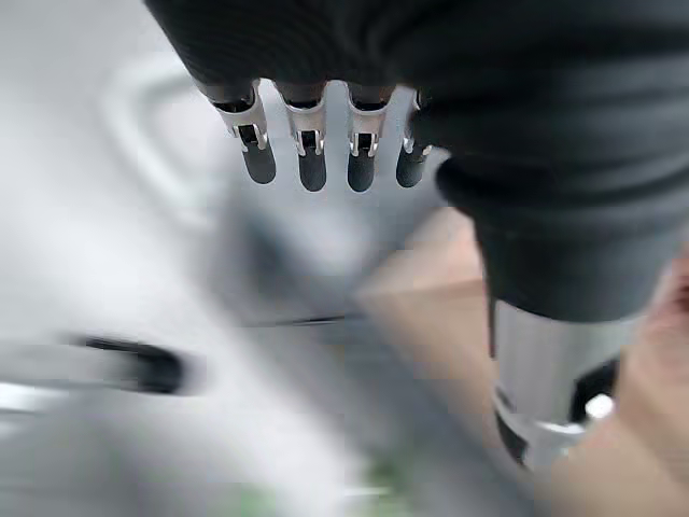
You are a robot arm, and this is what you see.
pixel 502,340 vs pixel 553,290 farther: pixel 502,340
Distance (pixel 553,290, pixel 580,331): 1.4 cm
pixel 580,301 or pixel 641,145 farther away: pixel 580,301
